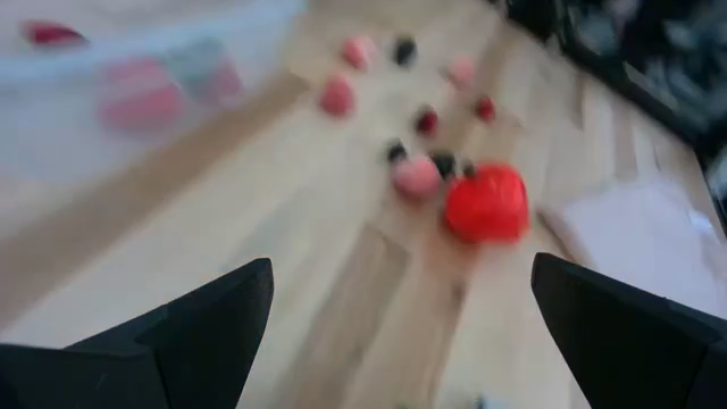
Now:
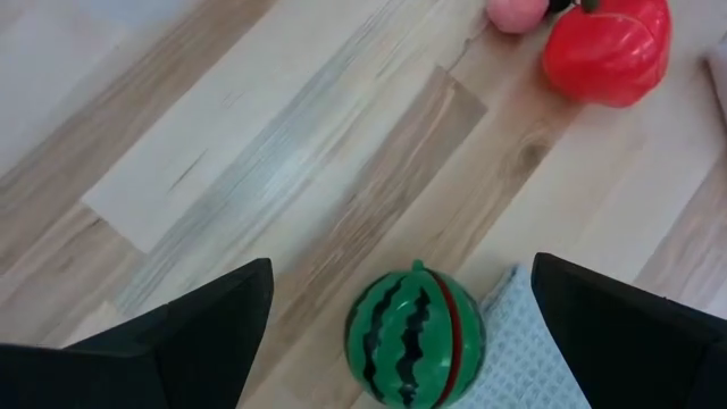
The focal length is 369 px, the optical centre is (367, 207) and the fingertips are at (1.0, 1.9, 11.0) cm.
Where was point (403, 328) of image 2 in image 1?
out of view
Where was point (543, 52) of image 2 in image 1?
[445, 207]
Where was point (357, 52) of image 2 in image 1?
[295, 210]
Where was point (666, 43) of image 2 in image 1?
[525, 199]
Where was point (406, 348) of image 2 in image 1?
out of view
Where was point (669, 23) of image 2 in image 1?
[523, 186]
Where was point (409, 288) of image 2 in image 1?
out of view
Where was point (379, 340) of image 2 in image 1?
out of view
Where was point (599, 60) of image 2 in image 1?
[490, 210]
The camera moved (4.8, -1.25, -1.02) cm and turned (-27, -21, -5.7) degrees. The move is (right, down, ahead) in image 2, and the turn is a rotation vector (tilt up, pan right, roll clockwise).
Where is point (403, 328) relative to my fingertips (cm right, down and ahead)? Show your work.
In image 1: out of view, so can't triangulate
Estimated depth: about 15.4 cm
Right of the camera = (x - centre x) * depth / focal length = (403 - 367) * 15.4 / 369 = 1.5 cm
Down from the camera = (y - centre y) * depth / focal length = (328 - 207) * 15.4 / 369 = 5.0 cm
From the fingertips = (right, down, depth) - fingertips = (1.5, 5.0, 15.4) - (1.0, 1.9, 11.0) = (0.5, 3.1, 4.4) cm
Between the fingers? no
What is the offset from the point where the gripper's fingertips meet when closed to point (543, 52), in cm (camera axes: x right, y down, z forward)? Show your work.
In image 1: (445, 207)
Lens distortion: small
With the camera's turn undone = (445, 207) rotated by (27, 21, 5.7) degrees = (641, 18)
Shift in x = 641 - 543 = 98 px
Pixels from centre = 641 - 367 = 274 px
Depth = (focal length * move right - pixels from centre * move ahead) / shift = (369 * 4.8 - 274 * (-1.02)) / 98 = (1771.2 - (-279.48)) / 98 = 2050.68 / 98 = 20.9 cm
Right of the camera: about 10.1 cm
Down from the camera: about -8.9 cm
From the fingertips = (right, down, depth) - fingertips = (10.1, -8.9, 20.9) - (1.0, 1.9, 11.0) = (9.1, -10.8, 9.9) cm
Between the fingers? no
